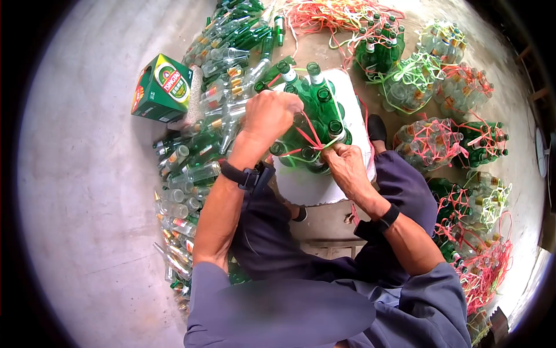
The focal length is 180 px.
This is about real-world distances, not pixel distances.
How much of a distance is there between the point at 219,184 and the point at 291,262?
258 millimetres

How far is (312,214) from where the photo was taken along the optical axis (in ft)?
2.635

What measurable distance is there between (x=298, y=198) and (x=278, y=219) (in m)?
0.114

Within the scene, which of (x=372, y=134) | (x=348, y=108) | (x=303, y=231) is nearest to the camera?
(x=348, y=108)

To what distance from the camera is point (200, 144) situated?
809 mm

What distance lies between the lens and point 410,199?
0.295 m

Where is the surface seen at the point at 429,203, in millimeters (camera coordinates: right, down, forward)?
(271, 56, 265)

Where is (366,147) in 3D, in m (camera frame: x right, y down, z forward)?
(0.241, -0.086, 0.523)

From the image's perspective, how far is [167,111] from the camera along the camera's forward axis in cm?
70.1

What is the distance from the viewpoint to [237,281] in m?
0.776

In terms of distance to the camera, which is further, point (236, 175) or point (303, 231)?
point (303, 231)

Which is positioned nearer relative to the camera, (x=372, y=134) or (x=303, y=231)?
(x=372, y=134)

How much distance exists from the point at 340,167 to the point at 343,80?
41.1 cm

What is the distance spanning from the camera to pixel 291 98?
29.0 cm

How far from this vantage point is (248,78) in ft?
2.747

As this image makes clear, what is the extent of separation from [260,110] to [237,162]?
92mm

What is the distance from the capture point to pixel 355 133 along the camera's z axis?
1.750 feet

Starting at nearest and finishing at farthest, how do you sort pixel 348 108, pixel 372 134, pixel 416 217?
pixel 416 217, pixel 348 108, pixel 372 134

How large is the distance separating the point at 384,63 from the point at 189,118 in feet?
3.275

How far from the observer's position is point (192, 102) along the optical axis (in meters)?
0.855

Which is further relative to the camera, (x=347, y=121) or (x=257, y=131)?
(x=347, y=121)

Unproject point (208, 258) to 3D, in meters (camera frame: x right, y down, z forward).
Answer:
(-0.140, 0.146, 0.260)

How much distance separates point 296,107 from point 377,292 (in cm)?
44.9
